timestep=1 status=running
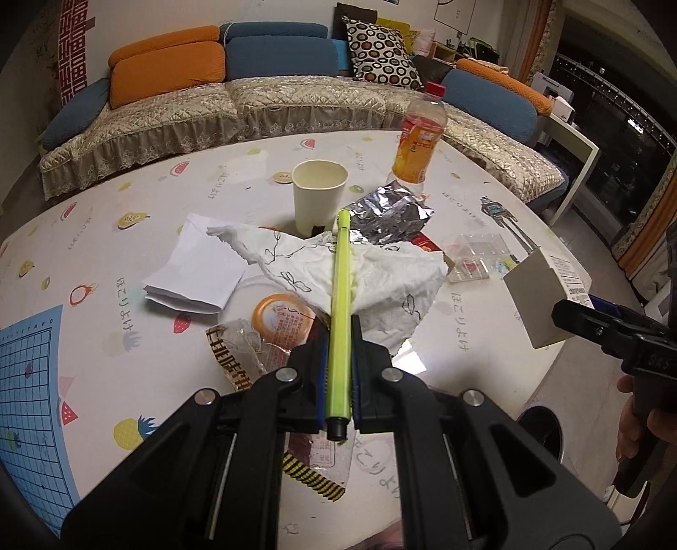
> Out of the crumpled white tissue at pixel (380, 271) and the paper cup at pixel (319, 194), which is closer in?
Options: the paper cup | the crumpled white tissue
the crumpled white tissue
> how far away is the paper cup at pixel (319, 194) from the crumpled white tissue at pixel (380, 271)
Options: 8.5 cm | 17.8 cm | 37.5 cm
17.8 cm
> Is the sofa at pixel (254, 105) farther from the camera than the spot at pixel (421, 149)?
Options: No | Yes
Yes
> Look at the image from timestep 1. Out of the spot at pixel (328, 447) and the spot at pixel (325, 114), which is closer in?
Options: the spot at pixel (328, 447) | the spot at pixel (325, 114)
the spot at pixel (328, 447)
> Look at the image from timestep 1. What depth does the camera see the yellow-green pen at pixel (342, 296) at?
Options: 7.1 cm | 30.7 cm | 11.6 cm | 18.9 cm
11.6 cm
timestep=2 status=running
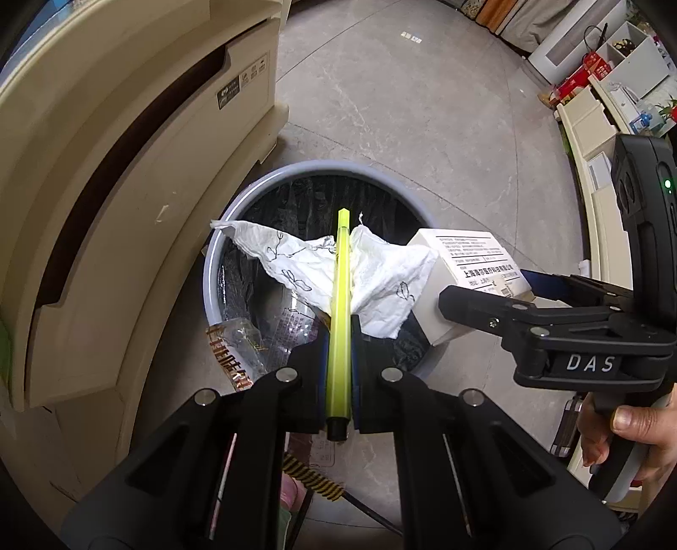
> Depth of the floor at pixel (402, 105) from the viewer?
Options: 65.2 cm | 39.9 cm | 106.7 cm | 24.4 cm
65.2 cm
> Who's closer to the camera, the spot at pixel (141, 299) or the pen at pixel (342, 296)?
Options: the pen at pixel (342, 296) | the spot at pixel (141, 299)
the pen at pixel (342, 296)
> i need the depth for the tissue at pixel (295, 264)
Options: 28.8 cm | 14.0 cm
14.0 cm
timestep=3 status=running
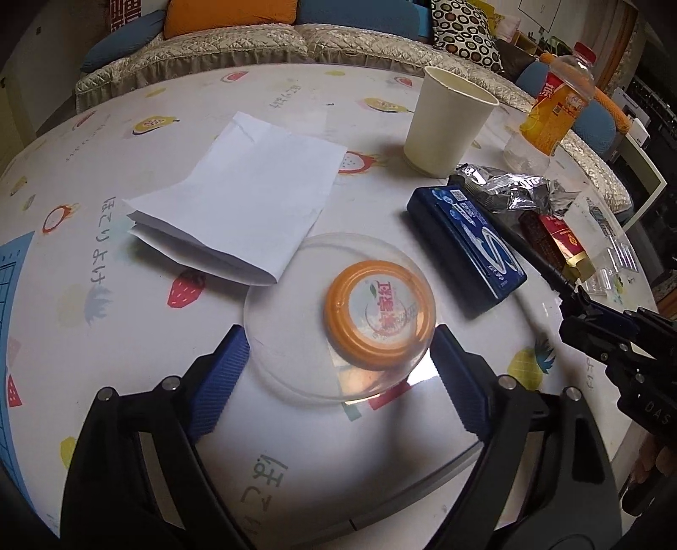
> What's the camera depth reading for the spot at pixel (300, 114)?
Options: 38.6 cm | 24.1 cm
24.1 cm
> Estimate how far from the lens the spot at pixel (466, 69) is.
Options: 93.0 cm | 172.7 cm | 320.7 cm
93.0 cm
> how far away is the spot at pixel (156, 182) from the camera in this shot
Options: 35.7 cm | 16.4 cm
16.4 cm
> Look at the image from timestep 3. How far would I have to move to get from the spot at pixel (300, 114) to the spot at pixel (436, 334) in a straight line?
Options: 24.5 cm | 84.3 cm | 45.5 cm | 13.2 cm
24.5 cm
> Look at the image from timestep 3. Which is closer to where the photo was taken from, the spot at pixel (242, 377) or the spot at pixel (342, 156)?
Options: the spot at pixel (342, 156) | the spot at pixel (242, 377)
the spot at pixel (242, 377)
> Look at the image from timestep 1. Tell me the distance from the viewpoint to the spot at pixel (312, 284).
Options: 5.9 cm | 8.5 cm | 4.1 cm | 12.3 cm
12.3 cm
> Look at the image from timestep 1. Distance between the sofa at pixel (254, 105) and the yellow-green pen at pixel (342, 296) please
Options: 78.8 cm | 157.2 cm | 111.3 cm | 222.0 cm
111.3 cm
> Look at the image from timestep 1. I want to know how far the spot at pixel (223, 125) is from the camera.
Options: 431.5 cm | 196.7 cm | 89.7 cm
89.7 cm
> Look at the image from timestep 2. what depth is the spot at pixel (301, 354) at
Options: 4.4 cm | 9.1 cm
9.1 cm
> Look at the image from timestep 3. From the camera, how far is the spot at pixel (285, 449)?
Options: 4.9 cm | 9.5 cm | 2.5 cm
9.5 cm
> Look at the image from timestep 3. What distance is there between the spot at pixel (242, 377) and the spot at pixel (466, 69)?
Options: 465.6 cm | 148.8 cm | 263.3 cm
148.8 cm
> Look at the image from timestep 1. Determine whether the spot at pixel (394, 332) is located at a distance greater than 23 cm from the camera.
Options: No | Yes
No
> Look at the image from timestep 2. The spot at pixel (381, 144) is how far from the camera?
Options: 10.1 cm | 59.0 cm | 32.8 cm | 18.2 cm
59.0 cm
